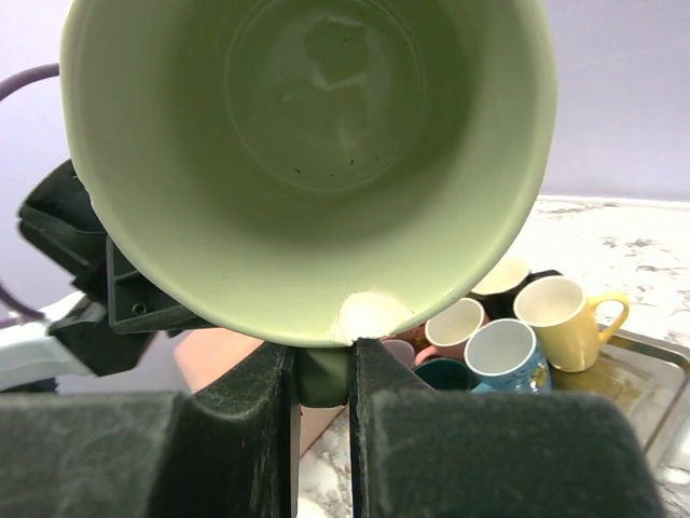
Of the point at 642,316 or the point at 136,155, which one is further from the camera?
the point at 642,316

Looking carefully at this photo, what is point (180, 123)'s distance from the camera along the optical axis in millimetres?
109

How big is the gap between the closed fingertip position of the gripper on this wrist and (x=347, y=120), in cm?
7.2

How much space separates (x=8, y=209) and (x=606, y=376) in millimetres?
839

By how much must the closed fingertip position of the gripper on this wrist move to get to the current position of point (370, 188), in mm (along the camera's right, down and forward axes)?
(14, -46, 2)

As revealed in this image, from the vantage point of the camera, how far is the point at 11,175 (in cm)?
59.9

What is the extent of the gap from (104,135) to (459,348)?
1.626 ft

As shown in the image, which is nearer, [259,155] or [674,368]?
[259,155]

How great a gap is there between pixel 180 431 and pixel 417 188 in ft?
0.36

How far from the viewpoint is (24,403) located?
3.4cm

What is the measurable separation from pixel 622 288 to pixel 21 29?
87.5 cm

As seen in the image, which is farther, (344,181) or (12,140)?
(12,140)

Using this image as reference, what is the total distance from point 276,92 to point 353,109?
0.091ft

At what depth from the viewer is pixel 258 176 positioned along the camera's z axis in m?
0.14

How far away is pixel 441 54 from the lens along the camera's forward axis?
124 mm

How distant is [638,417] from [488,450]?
0.53 meters

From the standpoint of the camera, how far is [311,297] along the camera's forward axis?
0.11m

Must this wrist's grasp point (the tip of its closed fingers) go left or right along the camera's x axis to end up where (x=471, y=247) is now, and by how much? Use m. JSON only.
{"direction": "right", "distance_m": 0.036}

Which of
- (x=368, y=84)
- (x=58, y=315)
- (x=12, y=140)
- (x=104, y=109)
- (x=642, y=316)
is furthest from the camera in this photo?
(x=12, y=140)

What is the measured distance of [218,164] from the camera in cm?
12.5

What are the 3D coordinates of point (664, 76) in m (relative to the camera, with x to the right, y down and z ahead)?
(0.406, -0.239, 0.537)

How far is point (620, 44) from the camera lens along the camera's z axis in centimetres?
55.0

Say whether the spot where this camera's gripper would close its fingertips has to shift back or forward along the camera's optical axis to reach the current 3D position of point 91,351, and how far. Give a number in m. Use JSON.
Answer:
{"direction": "forward", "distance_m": 0.175}

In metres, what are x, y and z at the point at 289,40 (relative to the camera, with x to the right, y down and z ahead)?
(-0.020, -0.075, 0.141)

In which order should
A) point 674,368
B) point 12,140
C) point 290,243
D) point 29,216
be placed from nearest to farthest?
point 290,243, point 29,216, point 674,368, point 12,140

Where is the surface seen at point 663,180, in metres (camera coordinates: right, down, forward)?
(0.480, -0.123, 0.635)

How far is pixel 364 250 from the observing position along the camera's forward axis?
127 mm
